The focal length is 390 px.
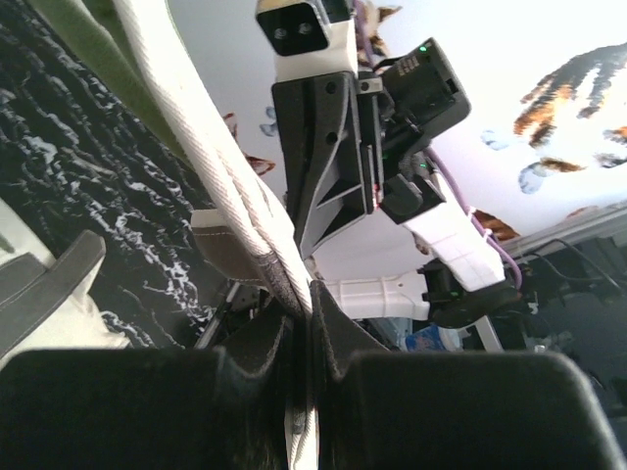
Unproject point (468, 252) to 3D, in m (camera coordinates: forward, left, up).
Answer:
(0.458, -0.195, -0.016)

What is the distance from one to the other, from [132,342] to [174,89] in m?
0.507

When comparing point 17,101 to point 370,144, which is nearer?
point 370,144

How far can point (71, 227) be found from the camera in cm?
50.6

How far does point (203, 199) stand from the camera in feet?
2.438

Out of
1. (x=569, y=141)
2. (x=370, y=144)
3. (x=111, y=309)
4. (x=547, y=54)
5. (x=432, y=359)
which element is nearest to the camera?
(x=432, y=359)

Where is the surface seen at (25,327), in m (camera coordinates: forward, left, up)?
(0.404, 0.299, -0.095)

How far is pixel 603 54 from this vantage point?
0.583m

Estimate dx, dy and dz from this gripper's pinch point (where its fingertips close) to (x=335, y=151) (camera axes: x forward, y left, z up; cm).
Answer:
(10.0, -2.0, 7.5)

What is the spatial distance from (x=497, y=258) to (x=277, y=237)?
0.452 m

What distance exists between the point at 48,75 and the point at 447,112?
0.583 metres

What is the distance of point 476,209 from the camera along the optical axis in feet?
2.503

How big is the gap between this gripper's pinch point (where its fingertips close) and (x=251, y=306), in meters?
0.543

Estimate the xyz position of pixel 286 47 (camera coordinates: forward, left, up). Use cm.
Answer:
(25.5, 1.3, 12.8)

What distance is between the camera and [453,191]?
0.474m

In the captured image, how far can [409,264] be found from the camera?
88.5 cm

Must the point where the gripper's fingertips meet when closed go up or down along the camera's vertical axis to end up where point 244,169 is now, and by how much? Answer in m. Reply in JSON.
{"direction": "up", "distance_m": 0.036}

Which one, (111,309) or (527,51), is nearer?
(111,309)

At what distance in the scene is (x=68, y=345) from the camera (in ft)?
1.416

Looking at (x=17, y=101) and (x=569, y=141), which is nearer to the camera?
(x=17, y=101)

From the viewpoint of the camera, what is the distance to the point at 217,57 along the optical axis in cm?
73.1

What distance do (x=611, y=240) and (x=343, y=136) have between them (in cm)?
69.8

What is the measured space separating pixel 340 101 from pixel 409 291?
0.374 meters

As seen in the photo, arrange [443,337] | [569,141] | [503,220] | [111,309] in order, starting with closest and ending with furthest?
[111,309] → [569,141] → [503,220] → [443,337]

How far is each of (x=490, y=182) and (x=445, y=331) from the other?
0.501 meters

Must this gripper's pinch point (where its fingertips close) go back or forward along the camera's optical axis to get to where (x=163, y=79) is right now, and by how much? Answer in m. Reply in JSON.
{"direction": "back", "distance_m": 0.071}

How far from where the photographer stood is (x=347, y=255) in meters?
0.910
